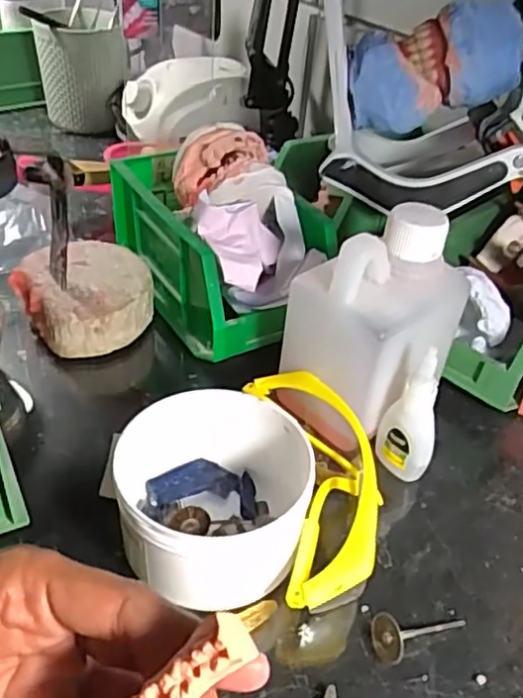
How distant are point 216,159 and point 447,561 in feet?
0.932

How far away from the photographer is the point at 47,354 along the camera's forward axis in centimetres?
43.9

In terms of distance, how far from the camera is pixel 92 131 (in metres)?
0.742

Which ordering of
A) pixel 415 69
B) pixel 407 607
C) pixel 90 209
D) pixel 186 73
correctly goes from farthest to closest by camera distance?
1. pixel 186 73
2. pixel 90 209
3. pixel 415 69
4. pixel 407 607

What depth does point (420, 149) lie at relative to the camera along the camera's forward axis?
547mm

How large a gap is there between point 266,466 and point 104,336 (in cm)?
14.9

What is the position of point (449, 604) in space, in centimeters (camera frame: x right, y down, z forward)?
(9.2, 12.6, 31.4)

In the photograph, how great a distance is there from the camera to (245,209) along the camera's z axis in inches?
15.77

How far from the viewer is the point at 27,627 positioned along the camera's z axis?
0.654ft

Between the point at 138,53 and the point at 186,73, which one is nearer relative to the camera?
the point at 186,73

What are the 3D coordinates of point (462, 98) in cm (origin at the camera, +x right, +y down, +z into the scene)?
(13.5, -16.8, 44.4)

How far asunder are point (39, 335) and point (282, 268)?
177 millimetres

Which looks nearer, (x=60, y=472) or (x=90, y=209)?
(x=60, y=472)

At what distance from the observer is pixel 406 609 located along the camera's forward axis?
1.015ft

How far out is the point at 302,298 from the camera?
1.194ft

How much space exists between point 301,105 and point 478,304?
14.76 inches

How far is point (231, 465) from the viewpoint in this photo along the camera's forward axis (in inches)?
14.21

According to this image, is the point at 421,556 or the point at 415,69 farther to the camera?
the point at 415,69

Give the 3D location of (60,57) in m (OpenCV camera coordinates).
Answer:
(-0.213, -0.307, 0.693)

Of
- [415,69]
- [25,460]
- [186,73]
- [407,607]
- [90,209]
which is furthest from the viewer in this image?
[186,73]

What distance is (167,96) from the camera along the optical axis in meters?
0.675

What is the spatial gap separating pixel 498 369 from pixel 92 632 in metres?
0.292

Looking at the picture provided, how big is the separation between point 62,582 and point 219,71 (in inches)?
24.69
